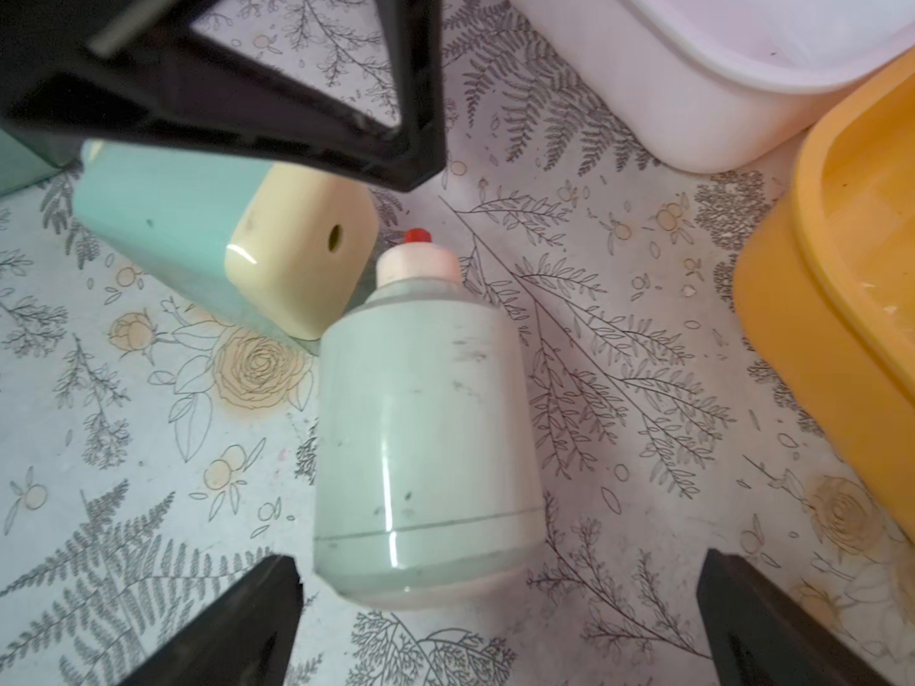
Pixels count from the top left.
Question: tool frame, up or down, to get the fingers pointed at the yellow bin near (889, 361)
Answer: Up

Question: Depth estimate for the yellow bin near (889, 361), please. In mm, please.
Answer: About 122 mm

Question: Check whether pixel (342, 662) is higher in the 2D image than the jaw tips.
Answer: No

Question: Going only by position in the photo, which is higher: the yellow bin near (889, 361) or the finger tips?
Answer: The yellow bin near (889, 361)

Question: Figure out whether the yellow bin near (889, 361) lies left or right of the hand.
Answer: Right

